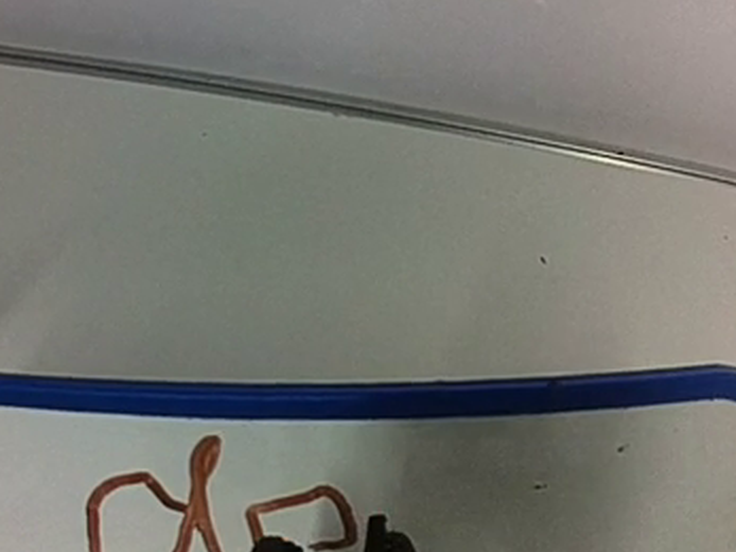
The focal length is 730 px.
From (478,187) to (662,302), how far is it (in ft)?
0.455

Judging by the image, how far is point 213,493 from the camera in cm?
13.9

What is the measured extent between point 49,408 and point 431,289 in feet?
0.963

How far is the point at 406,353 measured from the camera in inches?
15.00

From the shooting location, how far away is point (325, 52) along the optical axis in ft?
1.748

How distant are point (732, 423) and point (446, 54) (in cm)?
41.3

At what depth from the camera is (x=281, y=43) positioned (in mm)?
541

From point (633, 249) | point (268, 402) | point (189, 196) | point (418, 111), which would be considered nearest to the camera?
point (268, 402)

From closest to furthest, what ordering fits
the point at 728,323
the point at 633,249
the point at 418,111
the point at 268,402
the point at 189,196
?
the point at 268,402, the point at 728,323, the point at 633,249, the point at 189,196, the point at 418,111

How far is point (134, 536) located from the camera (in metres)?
0.143

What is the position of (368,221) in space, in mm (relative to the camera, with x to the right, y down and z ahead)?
(0, -33, 445)

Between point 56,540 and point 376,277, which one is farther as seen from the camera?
point 376,277

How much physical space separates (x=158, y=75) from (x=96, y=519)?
509mm

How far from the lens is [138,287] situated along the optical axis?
16.36 inches

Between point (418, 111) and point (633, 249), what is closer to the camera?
point (633, 249)

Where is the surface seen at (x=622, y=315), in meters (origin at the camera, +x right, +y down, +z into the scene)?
(0.142, 0.023, 0.391)

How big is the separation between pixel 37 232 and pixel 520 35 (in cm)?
35.1

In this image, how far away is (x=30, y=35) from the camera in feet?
2.038

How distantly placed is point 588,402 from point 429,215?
32.0 centimetres

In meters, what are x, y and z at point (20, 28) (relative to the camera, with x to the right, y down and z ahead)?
(-0.336, -0.234, 0.621)

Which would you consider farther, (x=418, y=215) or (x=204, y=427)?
(x=418, y=215)

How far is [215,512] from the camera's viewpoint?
0.140 m

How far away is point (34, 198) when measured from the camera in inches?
18.58
